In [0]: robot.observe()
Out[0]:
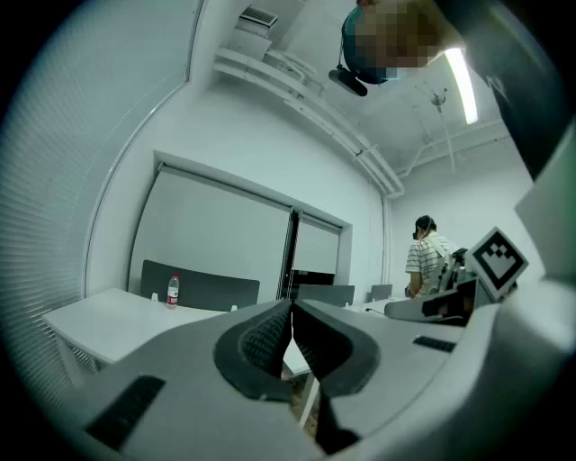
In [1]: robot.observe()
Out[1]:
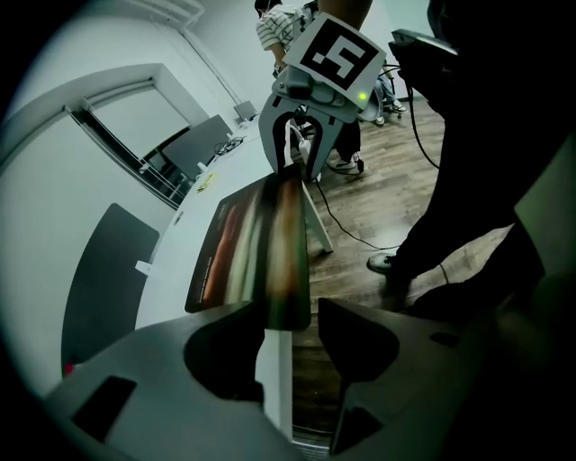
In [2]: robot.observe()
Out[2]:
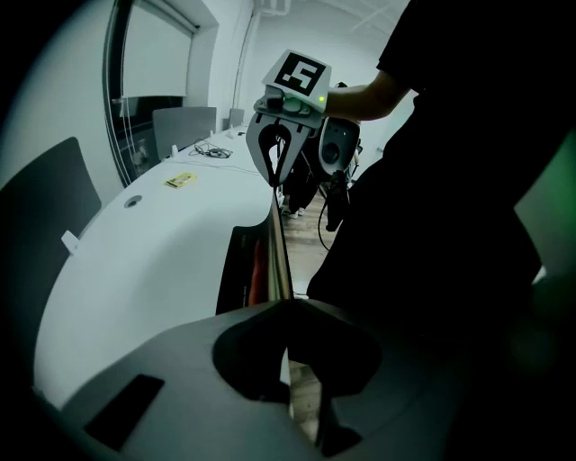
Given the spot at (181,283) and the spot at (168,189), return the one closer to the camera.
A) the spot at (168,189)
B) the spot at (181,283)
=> B
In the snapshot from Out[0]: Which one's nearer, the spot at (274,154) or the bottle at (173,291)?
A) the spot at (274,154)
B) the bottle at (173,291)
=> B
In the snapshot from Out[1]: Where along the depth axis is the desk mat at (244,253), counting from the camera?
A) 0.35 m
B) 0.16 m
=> B
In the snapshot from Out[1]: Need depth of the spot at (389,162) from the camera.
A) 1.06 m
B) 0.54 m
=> A
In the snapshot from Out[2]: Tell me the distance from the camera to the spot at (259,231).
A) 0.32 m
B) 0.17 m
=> A
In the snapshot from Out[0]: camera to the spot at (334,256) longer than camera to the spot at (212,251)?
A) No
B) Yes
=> B
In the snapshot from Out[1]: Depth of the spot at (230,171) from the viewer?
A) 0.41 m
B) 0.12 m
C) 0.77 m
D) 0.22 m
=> A
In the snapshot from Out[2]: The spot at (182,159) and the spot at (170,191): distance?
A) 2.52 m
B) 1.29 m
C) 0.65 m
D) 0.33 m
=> D
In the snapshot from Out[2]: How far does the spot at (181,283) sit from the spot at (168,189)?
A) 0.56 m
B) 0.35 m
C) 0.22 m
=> B
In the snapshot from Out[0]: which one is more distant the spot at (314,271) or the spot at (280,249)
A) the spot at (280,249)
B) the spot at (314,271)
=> B
